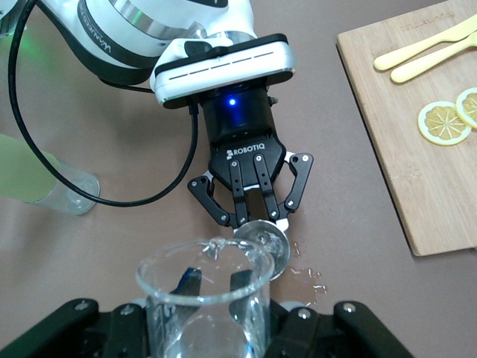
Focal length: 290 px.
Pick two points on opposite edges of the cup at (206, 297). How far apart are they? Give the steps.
Actual size: about 4.7 cm
Opposite edges: (146, 297), (269, 297)
Apparent size = 269 - 146 = 123 px
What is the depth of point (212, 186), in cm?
29.5
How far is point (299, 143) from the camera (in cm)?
40.9
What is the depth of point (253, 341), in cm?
9.2
